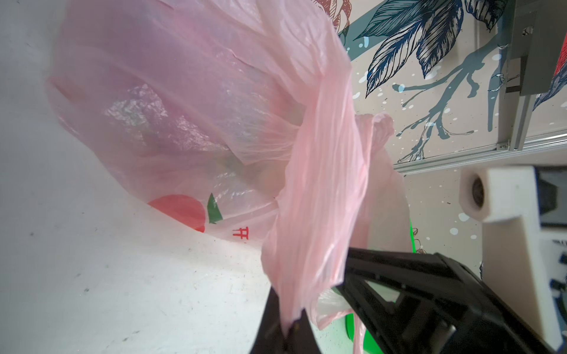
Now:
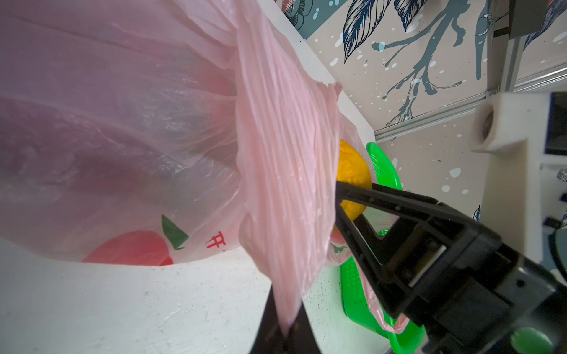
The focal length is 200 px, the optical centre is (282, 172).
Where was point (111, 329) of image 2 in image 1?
[160, 271]
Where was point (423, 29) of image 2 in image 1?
[440, 78]
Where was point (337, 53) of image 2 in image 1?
[360, 88]
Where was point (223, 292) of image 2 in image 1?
[246, 271]
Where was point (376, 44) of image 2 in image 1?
[397, 86]
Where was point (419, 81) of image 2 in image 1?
[433, 125]
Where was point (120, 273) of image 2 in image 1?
[174, 225]
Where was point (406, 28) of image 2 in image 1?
[425, 76]
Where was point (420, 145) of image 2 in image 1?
[430, 185]
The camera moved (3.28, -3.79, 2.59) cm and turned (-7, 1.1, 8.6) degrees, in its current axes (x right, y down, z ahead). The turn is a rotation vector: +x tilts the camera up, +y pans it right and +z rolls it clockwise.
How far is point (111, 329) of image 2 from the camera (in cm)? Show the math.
Match in image 1: (160, 271)
Lens distortion: small, but non-square pixels can throw off triangulation
Depth ≈ 14.7 cm
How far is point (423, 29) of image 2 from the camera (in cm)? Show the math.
Match in image 1: (440, 78)
Lens distortion: small, but non-square pixels can throw off triangulation
Depth ≈ 52.4 cm
